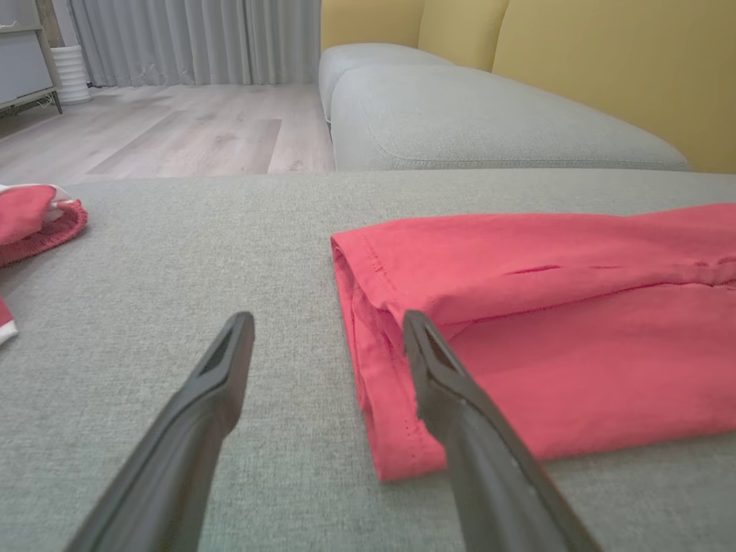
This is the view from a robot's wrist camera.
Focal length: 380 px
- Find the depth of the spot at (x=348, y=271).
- The estimated depth of the spot at (x=348, y=271) from the camera is 21.9 cm.
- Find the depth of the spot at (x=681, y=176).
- The estimated depth of the spot at (x=681, y=176) from the camera is 43.4 cm.
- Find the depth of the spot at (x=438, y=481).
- The estimated depth of the spot at (x=438, y=481) from the camera is 13.8 cm.
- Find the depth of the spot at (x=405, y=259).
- The estimated depth of the spot at (x=405, y=259) from the camera is 21.0 cm.
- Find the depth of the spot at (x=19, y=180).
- The estimated depth of the spot at (x=19, y=180) from the camera is 128.5 cm.
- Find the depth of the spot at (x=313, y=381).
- The estimated depth of the spot at (x=313, y=381) from the camera is 16.6 cm.
